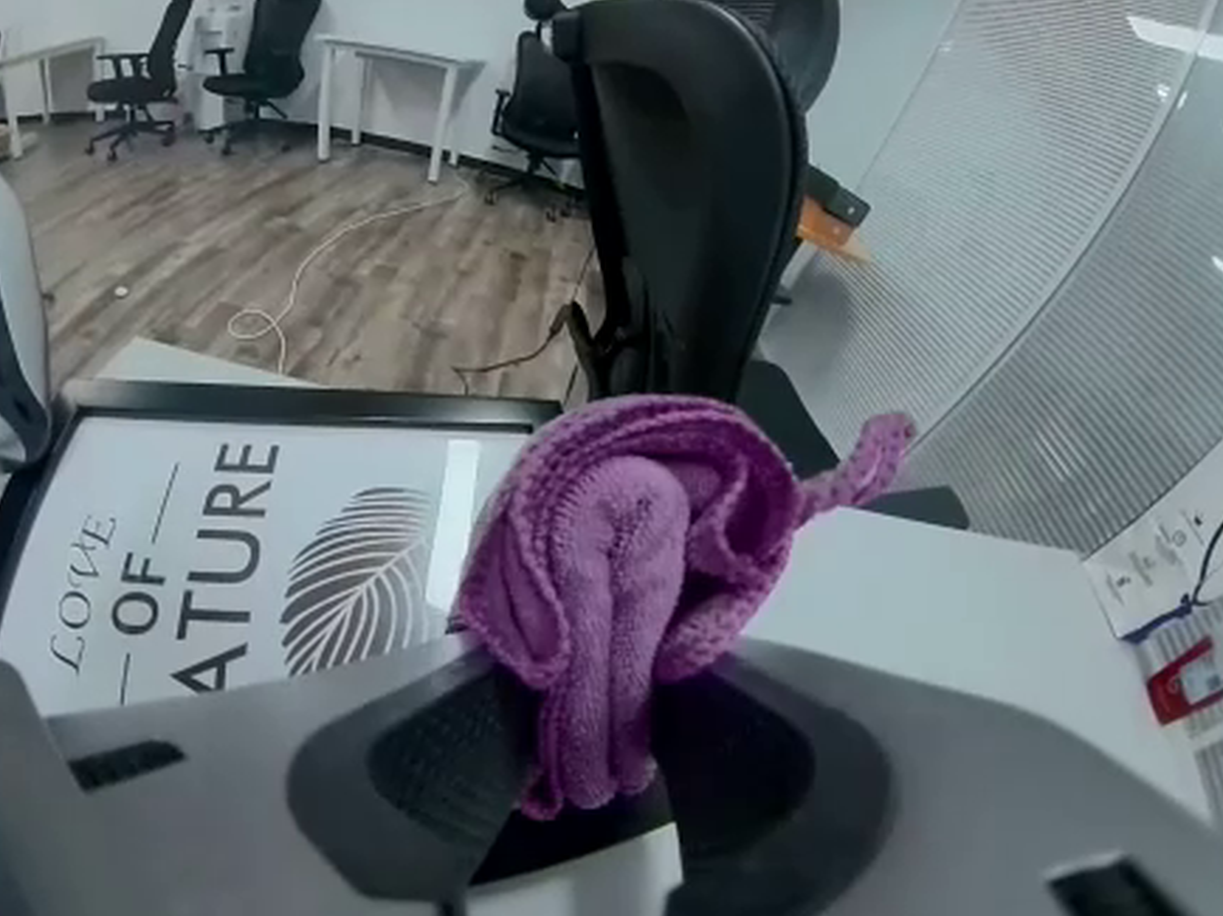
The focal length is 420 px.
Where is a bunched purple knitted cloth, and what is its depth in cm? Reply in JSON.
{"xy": [632, 562], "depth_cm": 8.0}
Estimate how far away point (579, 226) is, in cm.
250.7
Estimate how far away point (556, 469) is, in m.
0.084
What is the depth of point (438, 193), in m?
2.209
